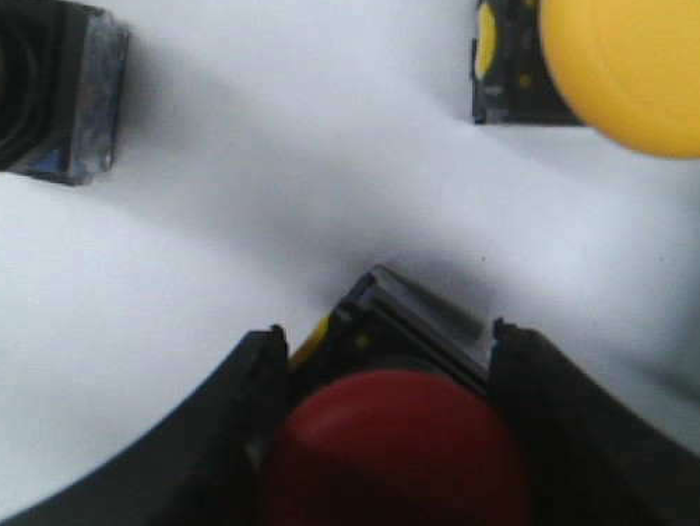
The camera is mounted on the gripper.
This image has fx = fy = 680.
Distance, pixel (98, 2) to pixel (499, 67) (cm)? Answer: 9.3cm
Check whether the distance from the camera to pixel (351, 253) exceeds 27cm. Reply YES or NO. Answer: NO
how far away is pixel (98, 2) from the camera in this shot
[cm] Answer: 15.4cm
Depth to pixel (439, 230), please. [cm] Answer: 16.3cm
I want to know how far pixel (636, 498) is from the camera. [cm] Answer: 7.1cm
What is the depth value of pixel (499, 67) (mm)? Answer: 119mm
